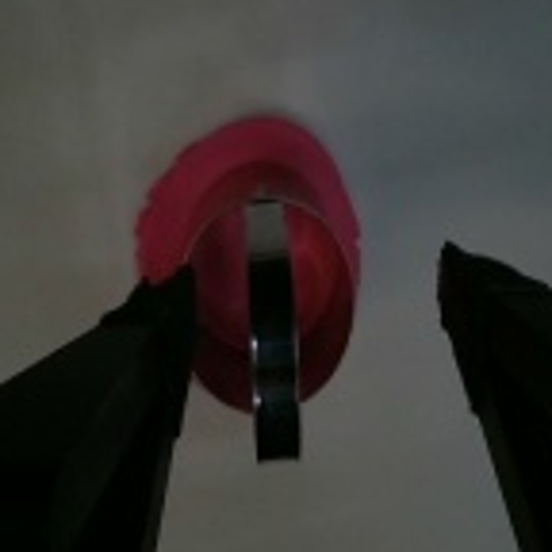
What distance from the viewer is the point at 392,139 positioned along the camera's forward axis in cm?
23.4

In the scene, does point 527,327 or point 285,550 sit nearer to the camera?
point 527,327

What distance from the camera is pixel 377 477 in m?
0.279

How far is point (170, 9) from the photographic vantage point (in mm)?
211

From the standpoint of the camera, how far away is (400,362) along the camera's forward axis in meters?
0.263

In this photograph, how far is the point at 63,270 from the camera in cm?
23.5

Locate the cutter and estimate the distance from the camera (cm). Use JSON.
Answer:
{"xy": [266, 331], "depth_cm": 17.4}

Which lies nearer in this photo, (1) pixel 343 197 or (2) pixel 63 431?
(2) pixel 63 431

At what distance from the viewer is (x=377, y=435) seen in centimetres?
27.2

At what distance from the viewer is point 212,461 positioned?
268 mm

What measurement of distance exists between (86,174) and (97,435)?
15.4 cm

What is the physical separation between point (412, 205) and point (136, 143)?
111 millimetres

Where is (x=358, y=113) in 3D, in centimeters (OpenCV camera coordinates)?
(3.2, -4.7, 22.9)

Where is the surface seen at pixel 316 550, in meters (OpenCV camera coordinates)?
(0.019, 0.096, 0.287)

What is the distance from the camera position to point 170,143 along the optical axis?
225 millimetres

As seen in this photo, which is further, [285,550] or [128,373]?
[285,550]

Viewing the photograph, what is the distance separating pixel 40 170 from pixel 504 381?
6.87 inches

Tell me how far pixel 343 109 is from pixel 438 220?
0.055m
